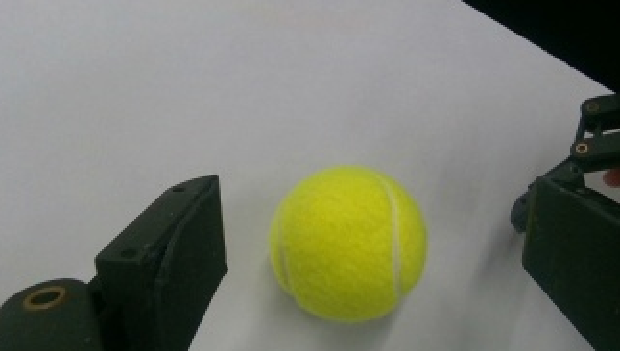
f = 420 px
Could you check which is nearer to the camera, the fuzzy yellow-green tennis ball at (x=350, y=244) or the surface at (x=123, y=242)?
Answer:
The surface at (x=123, y=242)
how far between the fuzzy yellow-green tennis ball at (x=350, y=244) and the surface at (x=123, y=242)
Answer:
About 8.9 centimetres
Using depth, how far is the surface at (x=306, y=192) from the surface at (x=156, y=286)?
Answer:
About 9.7 centimetres
